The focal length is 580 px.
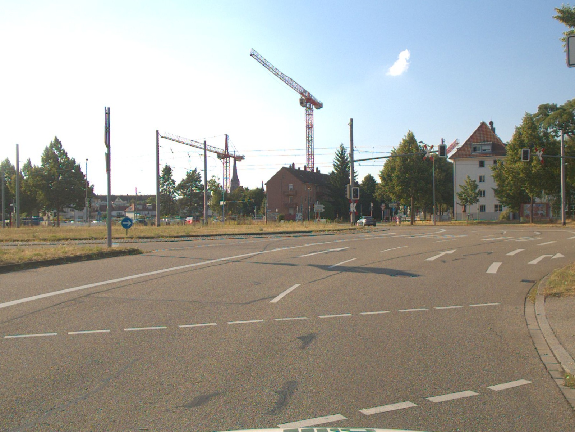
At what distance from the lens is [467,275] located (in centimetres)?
1393

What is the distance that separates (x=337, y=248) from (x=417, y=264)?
6.75 metres

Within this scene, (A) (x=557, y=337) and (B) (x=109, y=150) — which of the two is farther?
(B) (x=109, y=150)

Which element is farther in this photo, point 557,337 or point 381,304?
point 381,304

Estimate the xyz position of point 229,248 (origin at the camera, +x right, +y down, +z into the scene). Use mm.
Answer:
(-2341, 1262, 23640)

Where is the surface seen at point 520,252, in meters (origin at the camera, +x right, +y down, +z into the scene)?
(8.20, 1.24, 20.30)

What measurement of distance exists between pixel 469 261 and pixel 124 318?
1194 cm

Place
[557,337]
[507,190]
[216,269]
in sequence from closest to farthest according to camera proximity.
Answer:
[557,337] → [216,269] → [507,190]

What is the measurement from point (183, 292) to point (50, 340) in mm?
4326

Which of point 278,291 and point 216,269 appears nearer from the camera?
point 278,291

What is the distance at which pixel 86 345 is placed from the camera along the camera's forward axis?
22.4 feet

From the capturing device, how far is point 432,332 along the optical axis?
762 cm

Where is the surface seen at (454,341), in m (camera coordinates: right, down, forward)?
(2.00, 1.43, 6.92)

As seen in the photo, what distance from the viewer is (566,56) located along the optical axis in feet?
25.1

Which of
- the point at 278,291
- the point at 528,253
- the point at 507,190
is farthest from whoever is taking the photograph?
the point at 507,190

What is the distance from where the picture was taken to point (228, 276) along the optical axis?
1420 cm

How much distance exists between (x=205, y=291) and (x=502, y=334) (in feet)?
19.3

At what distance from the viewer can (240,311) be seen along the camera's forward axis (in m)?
9.11

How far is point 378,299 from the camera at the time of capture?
411 inches

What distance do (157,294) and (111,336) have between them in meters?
4.06

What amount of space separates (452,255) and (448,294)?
9.09 meters

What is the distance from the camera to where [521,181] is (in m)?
63.6

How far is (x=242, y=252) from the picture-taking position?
21919mm
